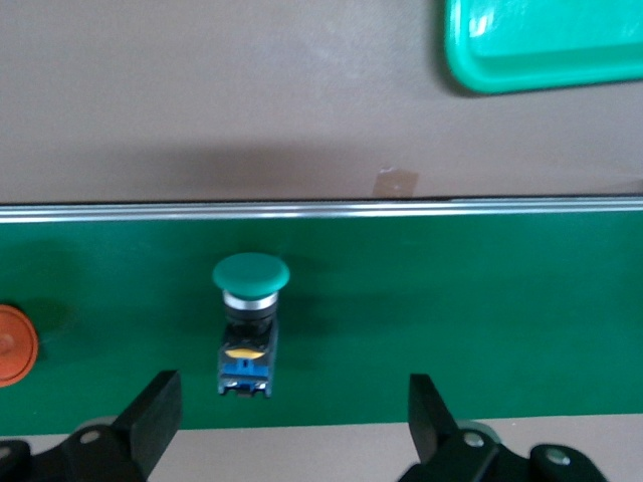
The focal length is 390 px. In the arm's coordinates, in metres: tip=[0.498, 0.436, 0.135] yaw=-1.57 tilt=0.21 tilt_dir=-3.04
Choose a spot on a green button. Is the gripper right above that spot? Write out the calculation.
Green button: pixel (249, 323)
Spot straight below the gripper: (302, 304)
Error right in the picture ≈ -0.028 m
Error up in the picture ≈ 0.002 m
Picture right, in the arm's axes = (cos(yaw), sin(yaw)) = (cos(-1.57), sin(-1.57)) = (0.001, -1.000)
Picture up, in the arm's axes = (-sin(yaw), cos(yaw)) = (1.000, 0.001)
Move = error right * picture right + error up * picture up = -0.028 * (0.001, -1.000) + 0.002 * (1.000, 0.001) = (0.002, 0.028) m
New position = tip + move = (0.498, 0.436) + (0.002, 0.028) = (0.500, 0.464) m
Distance to move = sqrt(0.002^2 + 0.028^2) = 0.028 m
Lined up (within 0.02 m)? 0.028 >= 0.02, so no
